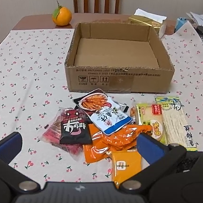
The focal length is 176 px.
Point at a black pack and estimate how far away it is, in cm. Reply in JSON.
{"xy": [75, 130], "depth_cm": 31.4}
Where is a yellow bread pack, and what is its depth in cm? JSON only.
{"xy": [152, 122], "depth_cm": 32.3}
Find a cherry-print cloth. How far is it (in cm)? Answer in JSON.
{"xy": [11, 80], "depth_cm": 47.2}
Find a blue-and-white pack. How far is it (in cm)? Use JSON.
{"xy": [103, 113], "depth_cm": 34.1}
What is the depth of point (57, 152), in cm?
32.4
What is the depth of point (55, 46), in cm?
57.9
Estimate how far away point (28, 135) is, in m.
0.35
